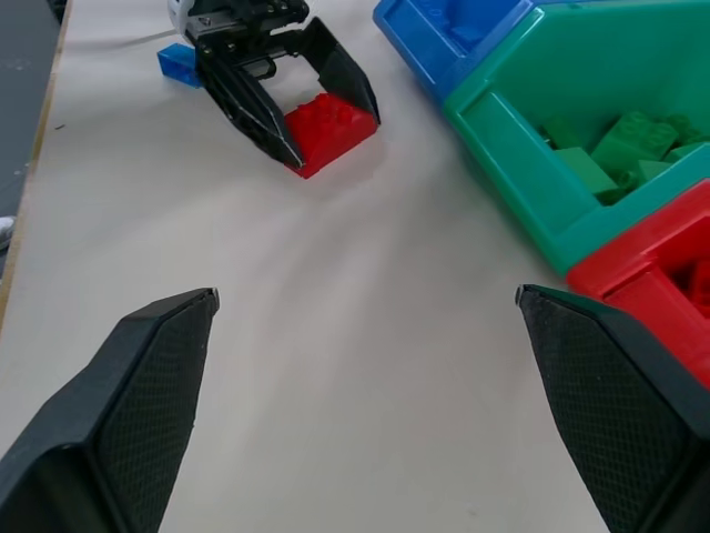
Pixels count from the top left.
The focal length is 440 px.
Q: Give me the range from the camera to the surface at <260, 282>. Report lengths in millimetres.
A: 195
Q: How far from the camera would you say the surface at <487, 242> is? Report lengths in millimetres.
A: 215
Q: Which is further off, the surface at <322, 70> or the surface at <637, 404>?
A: surface at <322, 70>
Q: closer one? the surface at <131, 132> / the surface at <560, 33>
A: surface at <560, 33>
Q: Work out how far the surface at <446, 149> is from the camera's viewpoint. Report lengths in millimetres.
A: 257
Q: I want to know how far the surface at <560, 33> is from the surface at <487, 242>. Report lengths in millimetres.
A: 105
